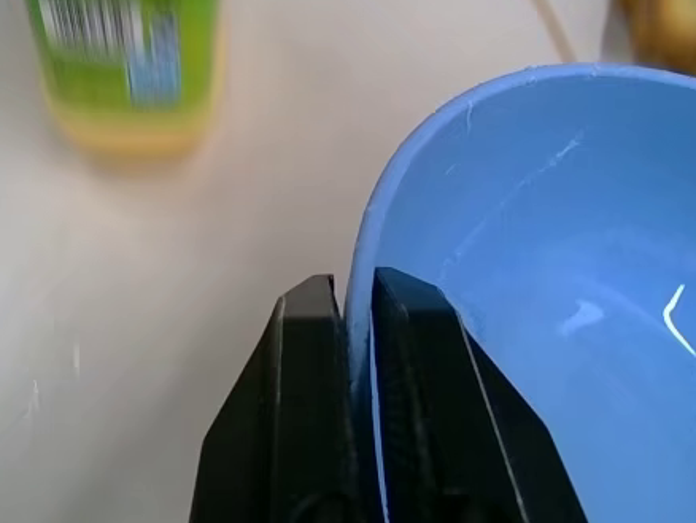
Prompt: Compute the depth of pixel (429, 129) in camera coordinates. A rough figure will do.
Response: Close to 0.10 m.

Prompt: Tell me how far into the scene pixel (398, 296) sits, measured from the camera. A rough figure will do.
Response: 0.08 m or so.

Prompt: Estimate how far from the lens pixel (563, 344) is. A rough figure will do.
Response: The camera is 0.15 m from pixel (563, 344).

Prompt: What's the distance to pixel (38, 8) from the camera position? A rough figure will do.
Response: Roughly 0.17 m from the viewpoint.

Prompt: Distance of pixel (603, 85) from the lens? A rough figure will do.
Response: Maybe 0.13 m.

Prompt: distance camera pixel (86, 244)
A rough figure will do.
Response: About 0.22 m.

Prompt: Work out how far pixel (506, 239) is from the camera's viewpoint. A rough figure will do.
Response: About 0.15 m from the camera.

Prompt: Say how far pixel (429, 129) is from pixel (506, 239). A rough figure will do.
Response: It comes to 0.05 m.

